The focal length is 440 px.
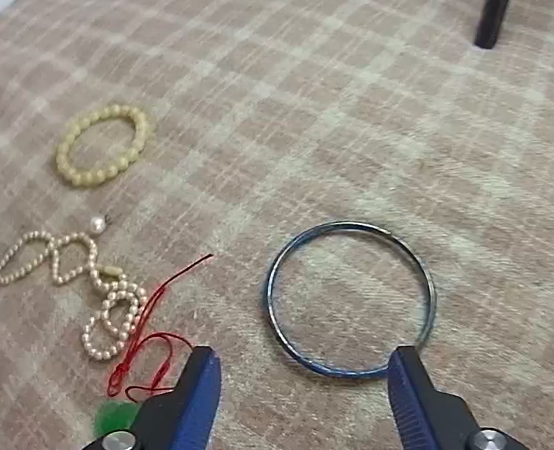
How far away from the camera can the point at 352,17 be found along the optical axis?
283 mm

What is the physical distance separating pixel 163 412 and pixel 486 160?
0.631ft

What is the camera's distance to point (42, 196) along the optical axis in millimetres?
234

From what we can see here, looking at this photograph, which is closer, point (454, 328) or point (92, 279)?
point (454, 328)

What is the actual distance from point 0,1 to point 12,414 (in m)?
0.469

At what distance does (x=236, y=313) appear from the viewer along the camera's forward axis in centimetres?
18.1

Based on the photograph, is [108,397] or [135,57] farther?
[135,57]

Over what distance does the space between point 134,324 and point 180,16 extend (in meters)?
0.242

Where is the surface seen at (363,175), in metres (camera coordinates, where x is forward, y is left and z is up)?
(0.210, -0.042, 0.024)

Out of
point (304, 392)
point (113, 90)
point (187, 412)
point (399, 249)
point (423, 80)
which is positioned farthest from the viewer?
point (113, 90)

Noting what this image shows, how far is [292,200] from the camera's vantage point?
0.208 m

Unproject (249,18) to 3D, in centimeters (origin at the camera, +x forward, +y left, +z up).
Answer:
(29.7, 2.1, 15.0)

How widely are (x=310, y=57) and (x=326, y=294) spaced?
6.21 inches

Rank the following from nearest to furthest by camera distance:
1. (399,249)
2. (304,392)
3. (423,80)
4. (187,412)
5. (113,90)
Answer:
(187,412) → (304,392) → (399,249) → (423,80) → (113,90)

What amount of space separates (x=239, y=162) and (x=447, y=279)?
117 millimetres

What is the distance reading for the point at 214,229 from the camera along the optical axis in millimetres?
204

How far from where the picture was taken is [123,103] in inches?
10.43

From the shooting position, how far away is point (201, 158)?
0.756ft

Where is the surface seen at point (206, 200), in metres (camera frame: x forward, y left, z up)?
(0.214, 0.034, 0.012)

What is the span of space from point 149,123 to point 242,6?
0.426 ft

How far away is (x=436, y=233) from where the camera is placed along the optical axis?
18.9 centimetres

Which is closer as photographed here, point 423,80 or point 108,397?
point 108,397

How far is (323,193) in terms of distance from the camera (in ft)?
0.681
